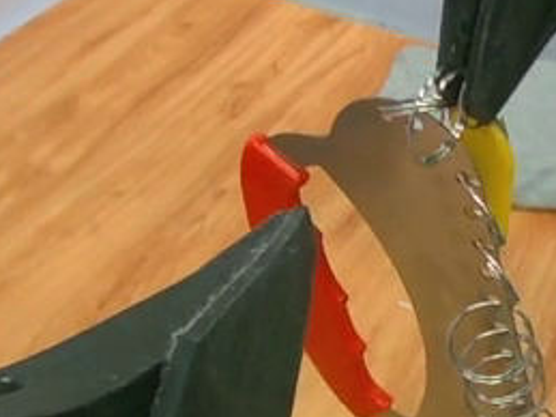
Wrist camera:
From the camera, how far is the point at (129,220)?
Answer:
70.6 centimeters
Measure the point at (554,160) to the point at (443,80), straight line.
Answer:
50.5 centimeters
Give me the direct distance from the point at (129,220) to the point at (132,263).
Answer:
4.6 centimeters
Give me the difference in range between the point at (278,84) and the point at (554,160), the first being farther.
Answer:
15.0 centimeters
What's the camera's distance to the point at (198,321)?
Answer:
10.1 centimeters
